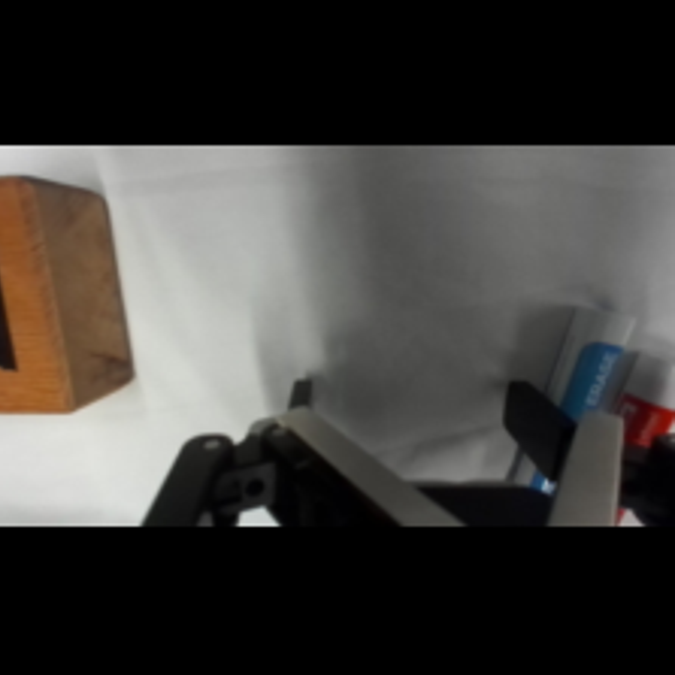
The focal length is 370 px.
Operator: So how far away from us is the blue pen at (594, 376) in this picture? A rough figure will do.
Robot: It's roughly 14 centimetres from the lens.
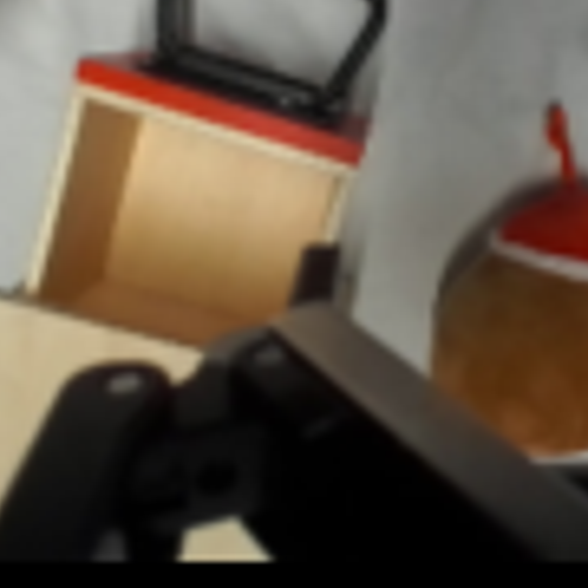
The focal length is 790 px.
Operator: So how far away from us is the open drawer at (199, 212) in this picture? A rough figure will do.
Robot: It's roughly 41 centimetres from the lens.
